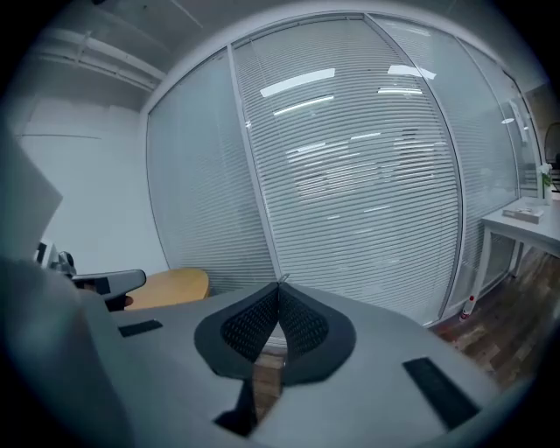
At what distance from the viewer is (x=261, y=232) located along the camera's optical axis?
639 mm

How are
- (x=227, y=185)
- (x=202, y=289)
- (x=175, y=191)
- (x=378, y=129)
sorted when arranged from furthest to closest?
(x=175, y=191)
(x=227, y=185)
(x=202, y=289)
(x=378, y=129)

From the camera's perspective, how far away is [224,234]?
70.5 centimetres

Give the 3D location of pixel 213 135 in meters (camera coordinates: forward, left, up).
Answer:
(0.625, 0.379, 0.485)

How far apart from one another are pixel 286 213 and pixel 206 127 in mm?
704

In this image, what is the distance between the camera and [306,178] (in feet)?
1.772

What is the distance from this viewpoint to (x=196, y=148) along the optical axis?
670 millimetres

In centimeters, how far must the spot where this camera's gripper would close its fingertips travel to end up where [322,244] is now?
50.5

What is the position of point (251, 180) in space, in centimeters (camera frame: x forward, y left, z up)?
(60.7, 14.0, 19.1)

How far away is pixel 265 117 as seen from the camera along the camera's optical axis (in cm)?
53.6

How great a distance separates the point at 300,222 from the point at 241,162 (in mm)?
414

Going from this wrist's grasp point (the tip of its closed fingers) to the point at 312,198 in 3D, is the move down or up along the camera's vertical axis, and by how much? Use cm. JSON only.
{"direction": "up", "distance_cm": 14.9}

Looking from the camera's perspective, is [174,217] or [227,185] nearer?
[227,185]

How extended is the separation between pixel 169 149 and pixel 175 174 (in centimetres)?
23.5

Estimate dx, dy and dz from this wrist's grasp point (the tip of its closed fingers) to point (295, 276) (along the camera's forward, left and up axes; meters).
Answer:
(0.527, -0.080, -0.231)

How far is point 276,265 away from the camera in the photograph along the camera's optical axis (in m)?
0.640

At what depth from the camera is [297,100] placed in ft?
1.579

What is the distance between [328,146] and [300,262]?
1.745 feet

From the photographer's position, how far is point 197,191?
0.712 m

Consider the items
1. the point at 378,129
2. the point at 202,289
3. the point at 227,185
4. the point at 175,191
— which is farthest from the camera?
the point at 175,191

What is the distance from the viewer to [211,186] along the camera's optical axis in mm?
679

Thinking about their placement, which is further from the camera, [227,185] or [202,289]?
[227,185]

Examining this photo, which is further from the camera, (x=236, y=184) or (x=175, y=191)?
(x=175, y=191)

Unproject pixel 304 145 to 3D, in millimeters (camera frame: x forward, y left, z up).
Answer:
(516, -103, 321)

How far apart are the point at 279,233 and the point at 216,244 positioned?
0.403m

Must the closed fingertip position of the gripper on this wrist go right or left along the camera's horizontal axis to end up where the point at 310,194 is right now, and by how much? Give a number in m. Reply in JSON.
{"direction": "right", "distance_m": 0.131}

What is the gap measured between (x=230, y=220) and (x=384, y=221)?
73.6cm
